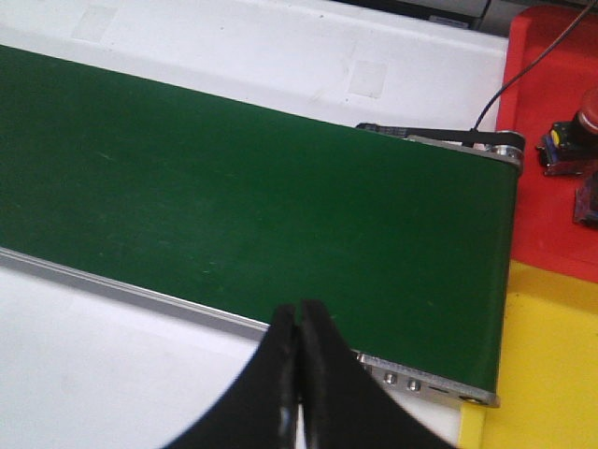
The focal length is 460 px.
Input: Depth ordering question: pixel (491, 346) in front of pixel (320, 65) relative to the camera?
Output: Yes.
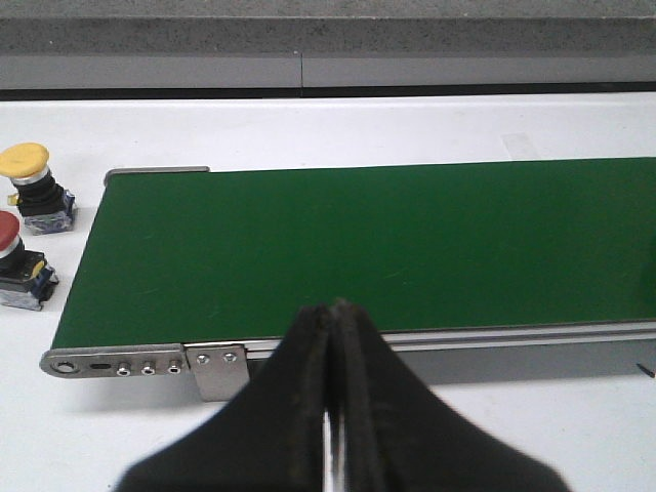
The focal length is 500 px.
Input: Depth ordering question: pixel (640, 178) in front of pixel (465, 250) relative to the camera?
Output: No.
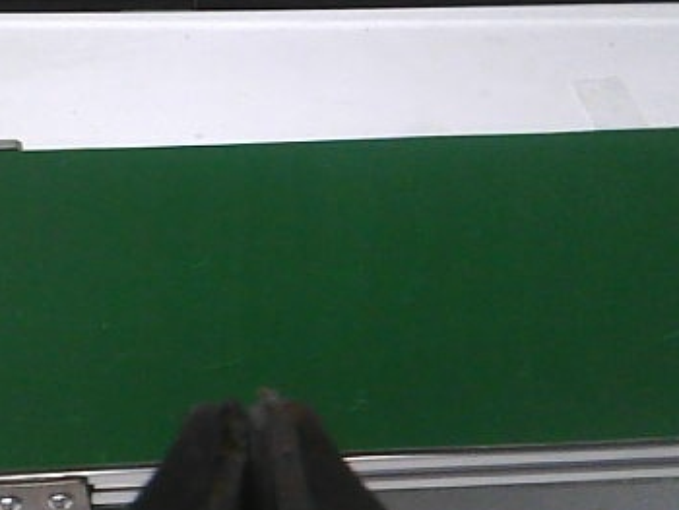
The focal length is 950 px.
Input: Depth ordering question: pixel (295, 443) in front of pixel (51, 429) relative to the camera?
Output: Yes.
